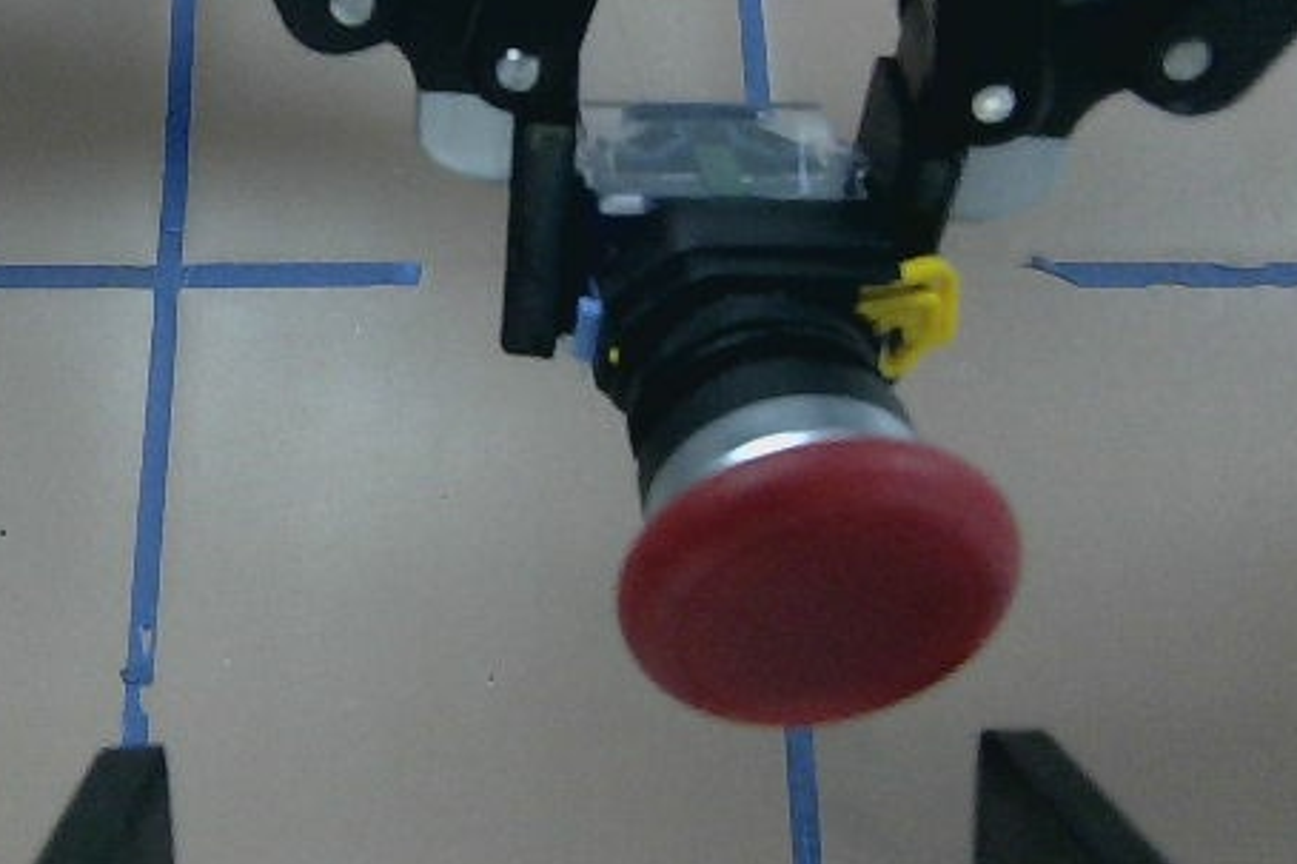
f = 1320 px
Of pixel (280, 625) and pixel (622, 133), pixel (280, 625) is lower.
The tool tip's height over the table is 0.329 m.
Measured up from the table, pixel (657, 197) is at 0.322 m.
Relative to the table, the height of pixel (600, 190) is 0.324 m.
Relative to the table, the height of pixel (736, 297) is 0.325 m.
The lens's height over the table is 0.499 m.
